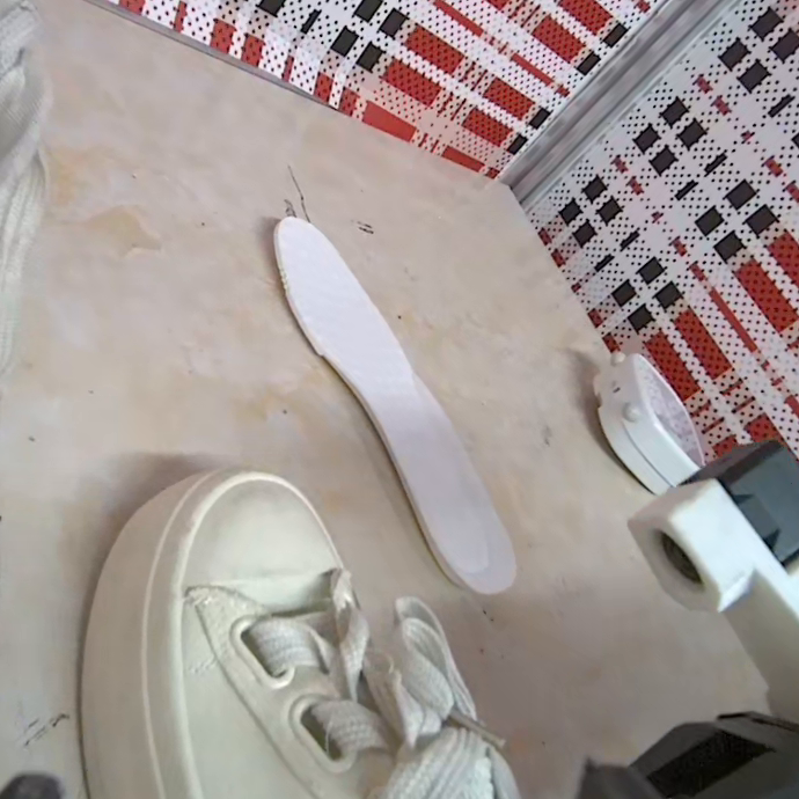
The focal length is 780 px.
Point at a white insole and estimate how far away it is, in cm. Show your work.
Position in the image: (347, 331)
Edge pixels: (285, 219), (501, 589)
Size in the image = √((501 - 285)² + (589 - 219)²) = 428 px
Physical size ≈ 23.7 cm
Depth = focal length · physical size / size in the image = 780 · 23.7 / 428 = 43.2 cm
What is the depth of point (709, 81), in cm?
75.4
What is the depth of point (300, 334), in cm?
44.7
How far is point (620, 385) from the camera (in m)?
0.61
